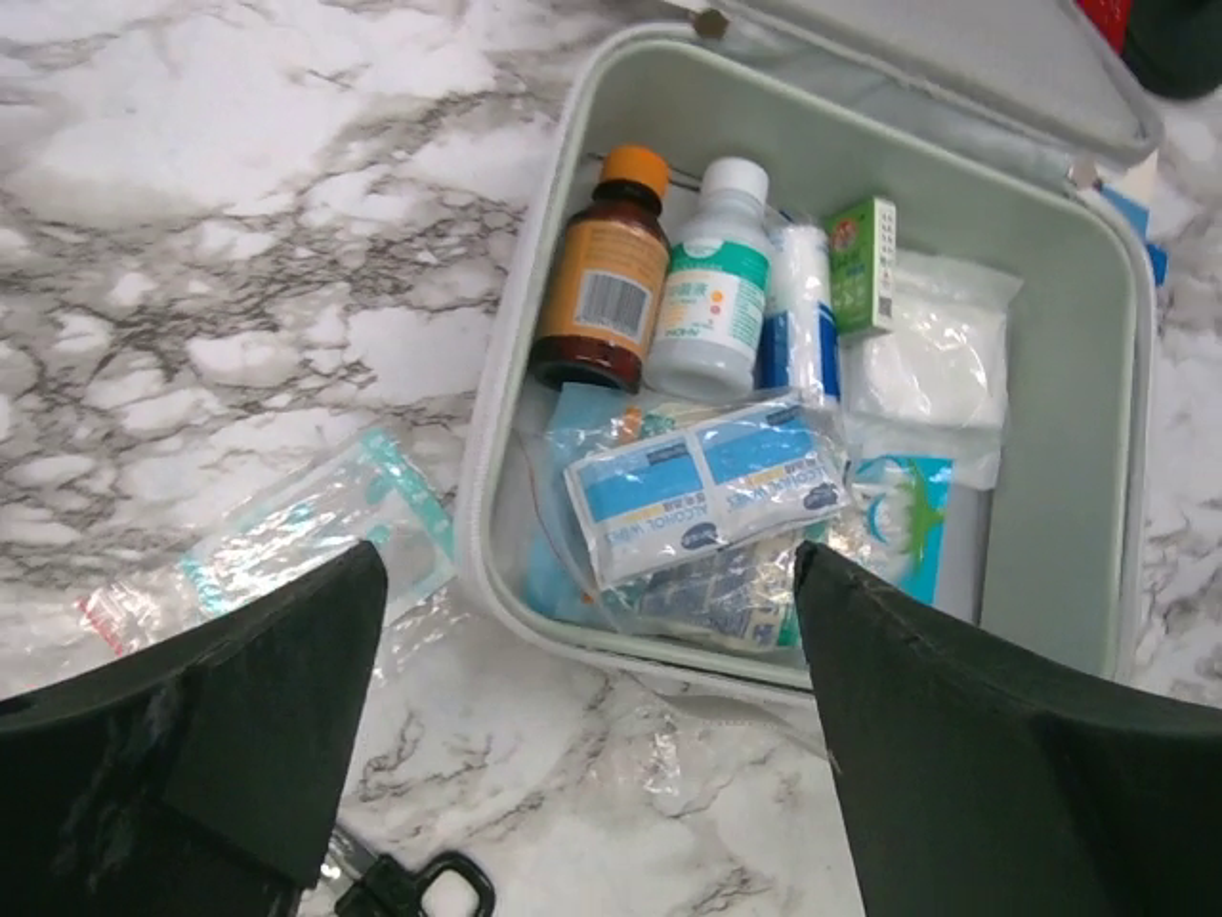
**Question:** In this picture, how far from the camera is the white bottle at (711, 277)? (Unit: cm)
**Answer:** approx. 29.3 centimetres

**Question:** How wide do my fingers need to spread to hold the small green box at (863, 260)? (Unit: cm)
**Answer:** approx. 2.8 centimetres

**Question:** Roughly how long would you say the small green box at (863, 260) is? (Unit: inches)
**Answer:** approx. 2.3 inches

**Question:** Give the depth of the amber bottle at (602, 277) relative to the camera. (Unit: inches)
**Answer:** approx. 11.0 inches

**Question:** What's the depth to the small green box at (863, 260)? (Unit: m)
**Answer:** approx. 0.320 metres

